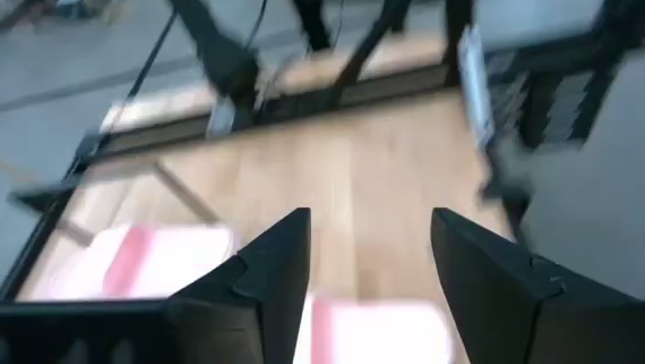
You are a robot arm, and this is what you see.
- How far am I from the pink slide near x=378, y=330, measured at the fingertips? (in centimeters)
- 30.7 cm
